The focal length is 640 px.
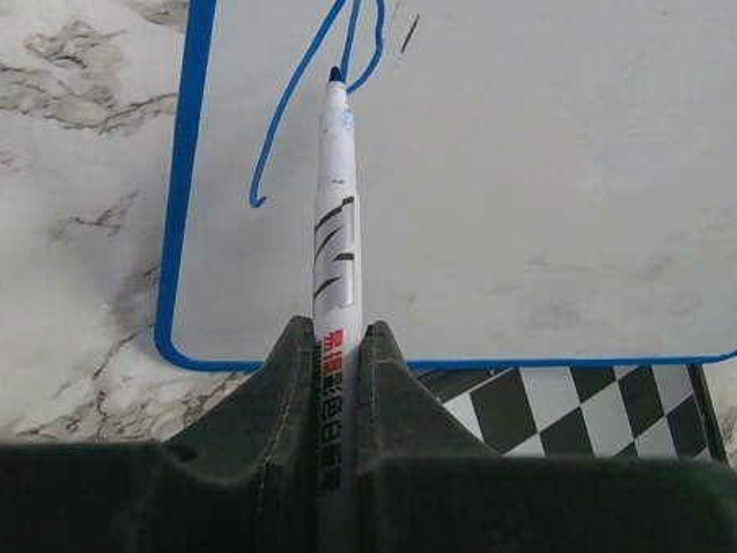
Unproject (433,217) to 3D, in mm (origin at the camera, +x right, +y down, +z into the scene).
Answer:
(21, -20, 209)

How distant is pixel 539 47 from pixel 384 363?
10.8 cm

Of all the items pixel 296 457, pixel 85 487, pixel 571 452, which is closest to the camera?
pixel 85 487

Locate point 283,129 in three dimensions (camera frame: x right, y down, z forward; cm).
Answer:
(-2.3, -4.0, 17.0)

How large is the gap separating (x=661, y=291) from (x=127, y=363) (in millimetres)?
218

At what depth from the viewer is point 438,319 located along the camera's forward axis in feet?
0.819

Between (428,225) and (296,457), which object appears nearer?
(296,457)

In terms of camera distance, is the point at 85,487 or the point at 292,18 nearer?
the point at 85,487

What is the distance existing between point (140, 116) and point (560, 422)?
0.245m

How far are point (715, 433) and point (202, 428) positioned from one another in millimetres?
415

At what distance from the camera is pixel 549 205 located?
217 millimetres

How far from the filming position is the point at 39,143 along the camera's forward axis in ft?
0.730

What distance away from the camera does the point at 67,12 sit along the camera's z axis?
0.232 metres

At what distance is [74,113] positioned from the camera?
9.05 inches

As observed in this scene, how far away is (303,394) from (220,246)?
110mm

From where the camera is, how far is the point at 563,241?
0.232 m

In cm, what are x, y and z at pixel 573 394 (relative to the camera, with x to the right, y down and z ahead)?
(10.8, 6.2, 33.5)

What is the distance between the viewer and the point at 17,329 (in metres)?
0.213

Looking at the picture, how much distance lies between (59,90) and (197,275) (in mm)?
93

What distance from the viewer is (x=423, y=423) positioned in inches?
3.29

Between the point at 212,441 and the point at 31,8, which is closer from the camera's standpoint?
the point at 212,441

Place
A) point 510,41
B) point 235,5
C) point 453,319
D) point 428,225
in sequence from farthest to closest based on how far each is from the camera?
point 453,319 > point 428,225 > point 510,41 > point 235,5

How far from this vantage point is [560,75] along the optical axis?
17.8cm
